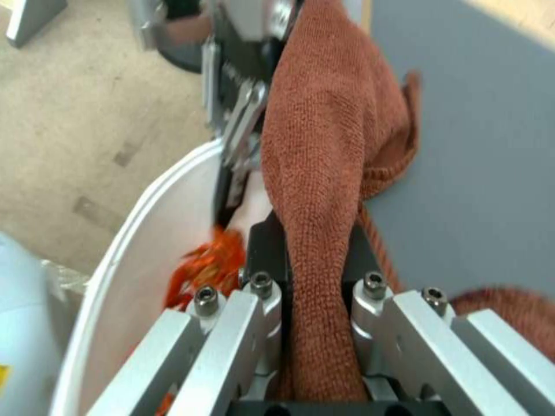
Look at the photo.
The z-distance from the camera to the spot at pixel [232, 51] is 17.0 centimeters.
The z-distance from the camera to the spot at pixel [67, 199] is 104.8 centimeters.
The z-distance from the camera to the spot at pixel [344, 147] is 11.0 centimeters.
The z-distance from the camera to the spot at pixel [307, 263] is 9.1 centimeters.
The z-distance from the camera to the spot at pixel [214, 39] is 17.3 centimeters.
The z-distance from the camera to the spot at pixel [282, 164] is 10.7 centimeters.
